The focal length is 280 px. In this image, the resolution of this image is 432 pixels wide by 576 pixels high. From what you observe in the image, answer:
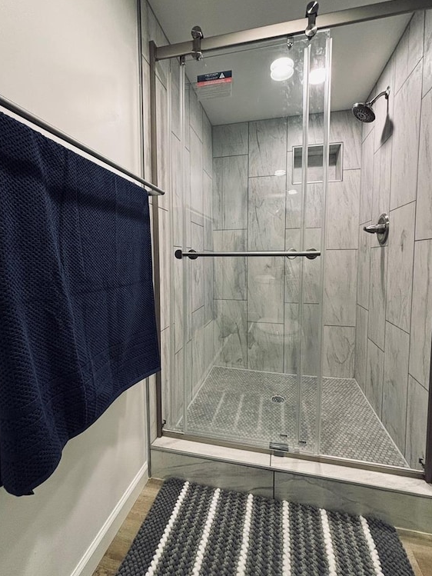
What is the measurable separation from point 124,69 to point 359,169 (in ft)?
6.07

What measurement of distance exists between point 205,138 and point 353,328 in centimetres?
183

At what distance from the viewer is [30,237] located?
0.58 metres

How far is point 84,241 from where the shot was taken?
75 cm

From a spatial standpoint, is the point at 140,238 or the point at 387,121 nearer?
the point at 140,238

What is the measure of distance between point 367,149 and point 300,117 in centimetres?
110

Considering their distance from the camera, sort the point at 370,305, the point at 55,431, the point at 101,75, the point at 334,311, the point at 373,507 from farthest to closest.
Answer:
the point at 334,311 > the point at 370,305 > the point at 373,507 > the point at 101,75 > the point at 55,431

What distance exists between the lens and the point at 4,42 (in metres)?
0.59

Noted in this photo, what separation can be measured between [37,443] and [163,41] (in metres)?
1.77

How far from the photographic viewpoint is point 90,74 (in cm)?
87

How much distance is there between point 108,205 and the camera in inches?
33.1

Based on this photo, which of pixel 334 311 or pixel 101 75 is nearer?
pixel 101 75

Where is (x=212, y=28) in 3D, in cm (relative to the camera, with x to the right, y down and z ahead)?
(-2, -130, 132)

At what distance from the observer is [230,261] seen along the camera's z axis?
1.48m

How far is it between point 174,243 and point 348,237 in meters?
1.52

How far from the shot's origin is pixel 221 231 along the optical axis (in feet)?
4.74

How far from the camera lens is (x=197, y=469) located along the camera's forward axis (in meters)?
1.31

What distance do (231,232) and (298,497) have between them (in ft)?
4.01

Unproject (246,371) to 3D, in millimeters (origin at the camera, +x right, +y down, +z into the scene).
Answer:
(168, 463, 1570)

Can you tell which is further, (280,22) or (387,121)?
(387,121)

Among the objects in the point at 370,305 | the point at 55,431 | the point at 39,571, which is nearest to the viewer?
the point at 55,431

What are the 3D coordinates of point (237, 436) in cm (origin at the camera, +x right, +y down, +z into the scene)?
(10, 72, 139)

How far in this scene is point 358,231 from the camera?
219 centimetres
